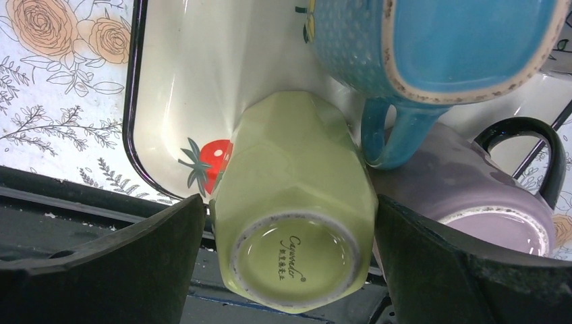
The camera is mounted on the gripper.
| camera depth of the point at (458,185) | 0.133 m. |
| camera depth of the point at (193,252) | 0.131 m. |
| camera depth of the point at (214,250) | 0.257 m. |
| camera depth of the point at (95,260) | 0.069 m. |
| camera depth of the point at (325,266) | 0.111 m. |
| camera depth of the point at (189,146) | 0.208 m. |
